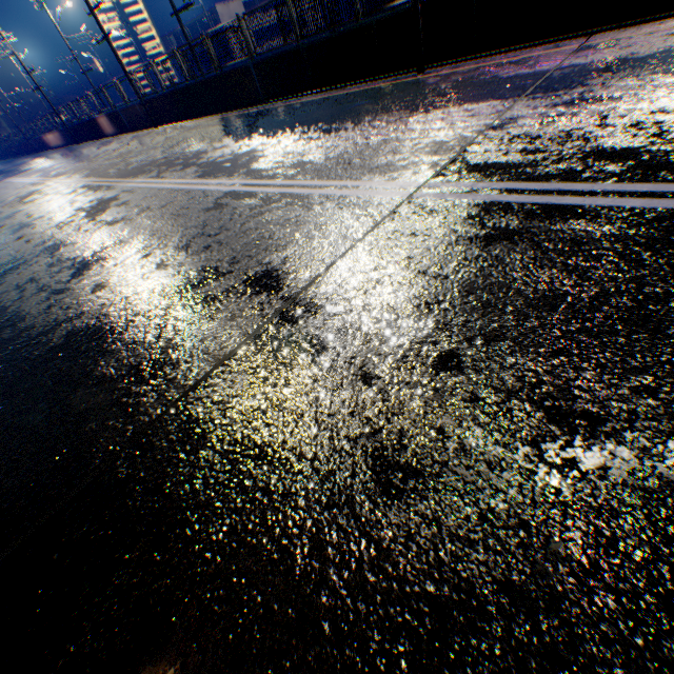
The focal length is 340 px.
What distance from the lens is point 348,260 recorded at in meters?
2.97

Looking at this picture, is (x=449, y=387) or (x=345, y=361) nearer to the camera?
(x=449, y=387)

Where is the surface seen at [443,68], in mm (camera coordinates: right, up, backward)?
(2704, 6779, -8523)

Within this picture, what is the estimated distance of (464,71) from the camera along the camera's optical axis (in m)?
7.62

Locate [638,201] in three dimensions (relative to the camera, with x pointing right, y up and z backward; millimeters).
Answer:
(2214, 993, -2473)

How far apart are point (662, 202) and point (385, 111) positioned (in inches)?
232

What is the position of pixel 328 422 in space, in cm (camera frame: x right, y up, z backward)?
(-5, -46, -181)

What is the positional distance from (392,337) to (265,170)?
5137 millimetres

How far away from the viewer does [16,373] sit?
3.11 m

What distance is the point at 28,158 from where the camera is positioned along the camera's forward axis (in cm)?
3644

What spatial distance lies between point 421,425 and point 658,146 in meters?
3.46

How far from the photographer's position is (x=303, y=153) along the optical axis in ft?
20.2

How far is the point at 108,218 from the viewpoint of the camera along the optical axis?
654cm

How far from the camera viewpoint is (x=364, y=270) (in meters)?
2.79

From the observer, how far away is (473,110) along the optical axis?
526cm

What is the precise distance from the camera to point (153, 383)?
245 cm

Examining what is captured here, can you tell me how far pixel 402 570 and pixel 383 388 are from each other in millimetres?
853

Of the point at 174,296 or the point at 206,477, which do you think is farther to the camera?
the point at 174,296

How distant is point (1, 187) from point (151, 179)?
17.5m

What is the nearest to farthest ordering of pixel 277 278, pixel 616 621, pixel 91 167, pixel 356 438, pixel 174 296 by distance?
pixel 616 621 → pixel 356 438 → pixel 277 278 → pixel 174 296 → pixel 91 167

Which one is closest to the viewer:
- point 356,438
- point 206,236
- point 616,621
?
point 616,621

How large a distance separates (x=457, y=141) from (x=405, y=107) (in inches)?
113

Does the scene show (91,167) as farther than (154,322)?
Yes
